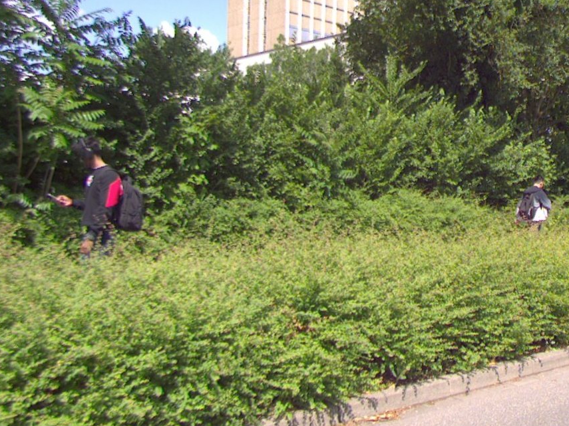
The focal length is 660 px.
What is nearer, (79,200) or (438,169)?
(79,200)

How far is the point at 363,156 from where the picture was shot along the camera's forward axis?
13.5 metres

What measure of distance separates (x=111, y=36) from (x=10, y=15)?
1380mm

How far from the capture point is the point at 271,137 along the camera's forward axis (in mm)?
12337

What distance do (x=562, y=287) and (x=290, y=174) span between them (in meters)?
7.26

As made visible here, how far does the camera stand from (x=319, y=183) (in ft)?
40.5

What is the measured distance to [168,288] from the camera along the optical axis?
4.51 m

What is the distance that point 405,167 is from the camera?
1540cm

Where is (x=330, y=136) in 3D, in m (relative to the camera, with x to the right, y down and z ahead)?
(0.90, -1.43, 12.82)

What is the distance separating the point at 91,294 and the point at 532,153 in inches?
565

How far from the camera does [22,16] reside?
9435mm

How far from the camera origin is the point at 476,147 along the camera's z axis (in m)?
14.8

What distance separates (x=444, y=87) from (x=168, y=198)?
958 centimetres

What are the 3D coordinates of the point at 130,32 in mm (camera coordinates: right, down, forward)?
(-2220, -2588, 10372)

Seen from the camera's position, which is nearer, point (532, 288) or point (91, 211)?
point (532, 288)

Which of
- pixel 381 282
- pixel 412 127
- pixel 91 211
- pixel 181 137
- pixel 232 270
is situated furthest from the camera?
pixel 412 127

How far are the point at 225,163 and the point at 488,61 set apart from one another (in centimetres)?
948

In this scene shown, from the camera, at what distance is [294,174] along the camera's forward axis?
12533 mm

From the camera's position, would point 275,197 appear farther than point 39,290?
Yes

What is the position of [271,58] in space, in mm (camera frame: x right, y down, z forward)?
(-860, -11445, 51476)

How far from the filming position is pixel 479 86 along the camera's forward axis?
1801 cm

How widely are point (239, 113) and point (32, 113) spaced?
3.87 meters

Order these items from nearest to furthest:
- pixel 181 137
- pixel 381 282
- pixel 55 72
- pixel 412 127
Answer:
pixel 381 282
pixel 55 72
pixel 181 137
pixel 412 127
